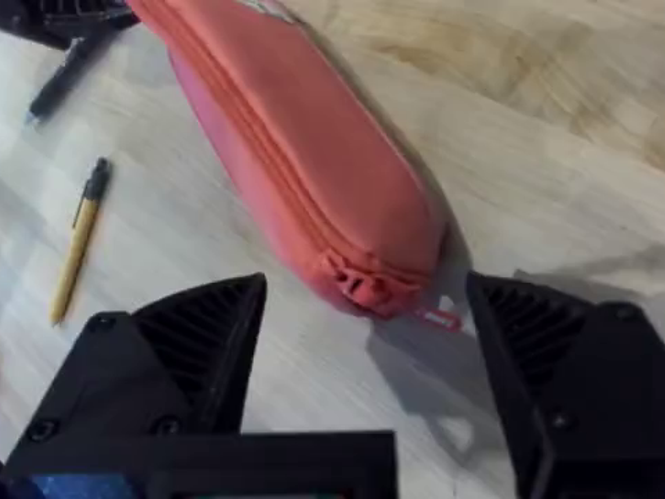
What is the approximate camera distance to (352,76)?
0.947 feet

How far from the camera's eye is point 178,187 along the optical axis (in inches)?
14.25

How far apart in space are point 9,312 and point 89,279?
0.119 meters

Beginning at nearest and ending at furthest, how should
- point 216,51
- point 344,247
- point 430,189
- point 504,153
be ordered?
point 344,247 < point 216,51 < point 504,153 < point 430,189

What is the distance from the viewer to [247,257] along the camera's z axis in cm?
32.9

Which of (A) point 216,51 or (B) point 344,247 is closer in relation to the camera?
(B) point 344,247

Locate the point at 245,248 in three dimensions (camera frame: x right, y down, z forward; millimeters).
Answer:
(-55, -1, 329)

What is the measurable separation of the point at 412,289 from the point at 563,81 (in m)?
0.124

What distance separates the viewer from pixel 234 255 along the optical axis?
1.096 ft

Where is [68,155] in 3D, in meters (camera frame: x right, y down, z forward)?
(-0.216, -0.077, 0.427)

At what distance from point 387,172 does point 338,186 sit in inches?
1.39

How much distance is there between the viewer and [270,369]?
319 mm

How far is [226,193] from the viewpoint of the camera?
13.31 inches

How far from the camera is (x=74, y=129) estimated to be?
423mm

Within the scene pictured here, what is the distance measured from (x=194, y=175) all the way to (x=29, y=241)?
0.202 metres

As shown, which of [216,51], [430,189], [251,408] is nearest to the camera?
[216,51]

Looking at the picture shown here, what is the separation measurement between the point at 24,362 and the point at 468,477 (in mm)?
396

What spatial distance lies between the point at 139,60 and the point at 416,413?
0.318 meters

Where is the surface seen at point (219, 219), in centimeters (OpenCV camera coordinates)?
(-7.5, -2.0, 34.2)

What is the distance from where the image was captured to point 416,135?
0.881 feet

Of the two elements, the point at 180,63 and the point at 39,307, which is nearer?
the point at 180,63

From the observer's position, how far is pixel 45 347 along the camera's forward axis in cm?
44.3

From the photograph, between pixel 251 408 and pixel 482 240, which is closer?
pixel 482 240
